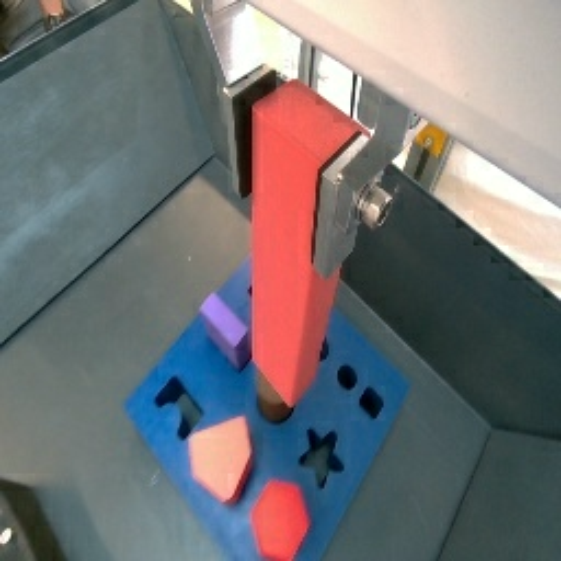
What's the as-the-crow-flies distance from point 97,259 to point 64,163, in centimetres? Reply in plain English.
Point 97,259 and point 64,163 are 11.0cm apart.

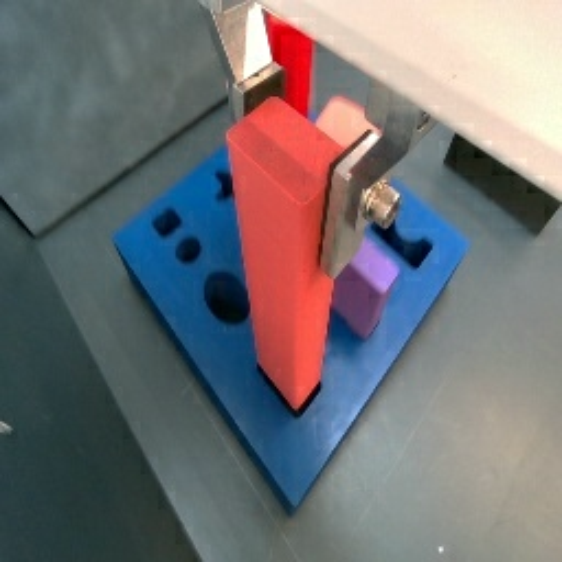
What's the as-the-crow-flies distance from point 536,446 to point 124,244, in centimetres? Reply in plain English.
Point 536,446 and point 124,244 are 37.2cm apart.

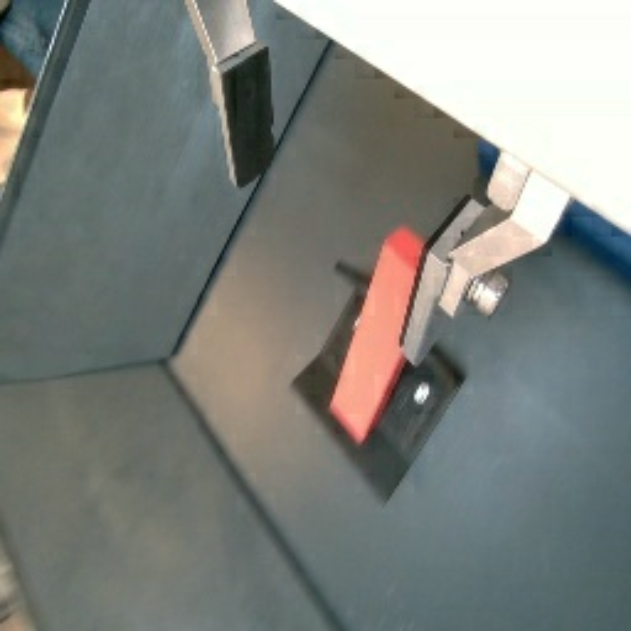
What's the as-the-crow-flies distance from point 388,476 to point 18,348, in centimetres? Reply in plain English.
Point 388,476 and point 18,348 are 43.9cm apart.

